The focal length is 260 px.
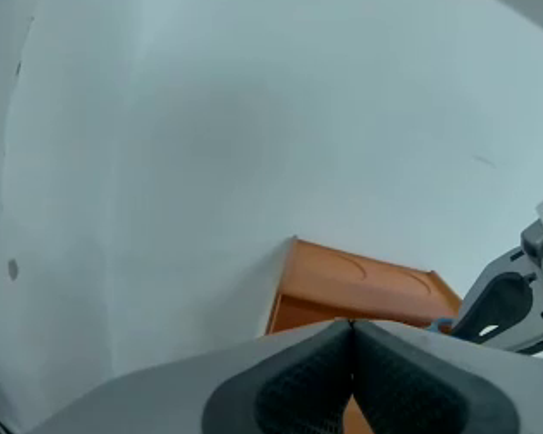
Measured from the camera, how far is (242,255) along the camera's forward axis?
45.4 centimetres

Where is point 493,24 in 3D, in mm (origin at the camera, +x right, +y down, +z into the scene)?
(398, -376, 297)

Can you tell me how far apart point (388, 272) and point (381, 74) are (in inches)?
13.17

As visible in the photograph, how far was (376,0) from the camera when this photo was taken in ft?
1.10

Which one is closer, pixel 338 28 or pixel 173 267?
pixel 338 28

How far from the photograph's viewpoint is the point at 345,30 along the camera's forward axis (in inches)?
14.06

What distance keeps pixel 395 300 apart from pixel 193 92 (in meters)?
0.45

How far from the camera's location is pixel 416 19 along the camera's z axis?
1.082 ft

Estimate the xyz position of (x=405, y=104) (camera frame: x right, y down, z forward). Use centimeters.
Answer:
(21.3, -18.9, 36.3)

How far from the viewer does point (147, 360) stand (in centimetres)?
53.2

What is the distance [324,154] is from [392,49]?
217mm

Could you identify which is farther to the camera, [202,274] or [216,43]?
[202,274]

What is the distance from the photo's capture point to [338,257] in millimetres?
413

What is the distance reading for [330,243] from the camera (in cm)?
42.6

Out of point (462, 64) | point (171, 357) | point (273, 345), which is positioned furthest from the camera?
point (171, 357)

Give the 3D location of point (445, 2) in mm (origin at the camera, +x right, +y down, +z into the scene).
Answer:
(289, -399, 310)

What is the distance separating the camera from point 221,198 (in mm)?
442

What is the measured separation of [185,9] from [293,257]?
1.514ft

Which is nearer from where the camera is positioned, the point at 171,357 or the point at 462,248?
the point at 462,248

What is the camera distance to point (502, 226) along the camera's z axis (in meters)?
0.37

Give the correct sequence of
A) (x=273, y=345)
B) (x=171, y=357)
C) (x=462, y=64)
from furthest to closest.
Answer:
(x=171, y=357) > (x=462, y=64) > (x=273, y=345)

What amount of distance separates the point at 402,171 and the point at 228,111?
0.996 ft

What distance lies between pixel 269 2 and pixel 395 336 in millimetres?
499
